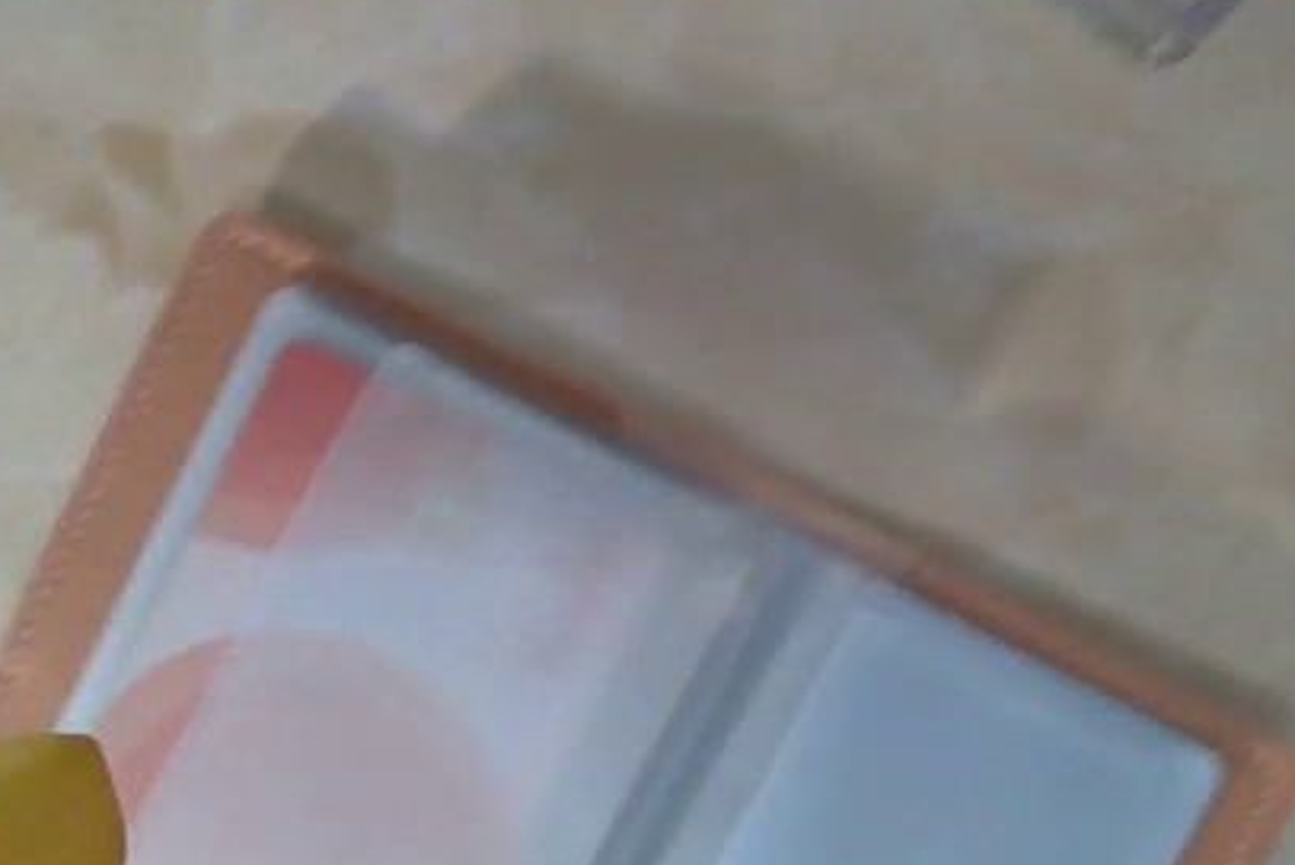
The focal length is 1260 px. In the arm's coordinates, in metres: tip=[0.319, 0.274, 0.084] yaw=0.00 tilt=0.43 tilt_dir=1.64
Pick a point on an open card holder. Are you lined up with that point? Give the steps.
Open card holder: pixel (629, 793)
Going straight down, the gripper lands at: (745, 596)
Offset right in the image ~ -0.015 m
Offset up in the image ~ -0.025 m
Image right, in the arm's axes = (cos(yaw), sin(yaw)) = (cos(0.00), sin(0.00)) = (1.000, 0.000)
Image up, in the arm's axes = (-sin(yaw), cos(yaw)) = (0.000, 1.000)
Move = offset right * image right + offset up * image up = -0.015 * (1.000, 0.000) + (-0.025) * (0.000, 1.000) = (-0.015, -0.025) m
Goal = tip + move = (0.319, 0.274) + (-0.015, -0.025) = (0.304, 0.249) m
Length of the move = sqrt((-0.015)**2 + (-0.025)**2) = 0.029 m
Lined up (within 0.02 m)? 0.029 >= 0.02, so no
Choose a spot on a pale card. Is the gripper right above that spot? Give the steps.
Pale card: pixel (310, 729)
Going straight down, the gripper lands at: (745, 596)
Offset right in the image ~ -0.054 m
Offset up in the image ~ -0.016 m
Image right, in the arm's axes = (cos(yaw), sin(yaw)) = (cos(0.00), sin(0.00)) = (1.000, 0.000)
Image up, in the arm's axes = (-sin(yaw), cos(yaw)) = (0.000, 1.000)
Move = offset right * image right + offset up * image up = -0.054 * (1.000, 0.000) + (-0.016) * (0.000, 1.000) = (-0.054, -0.016) m
Goal = tip + move = (0.319, 0.274) + (-0.054, -0.016) = (0.265, 0.258) m
Length of the move = sqrt((-0.054)**2 + (-0.016)**2) = 0.056 m
Lined up (within 0.02 m)? 0.056 >= 0.02, so no
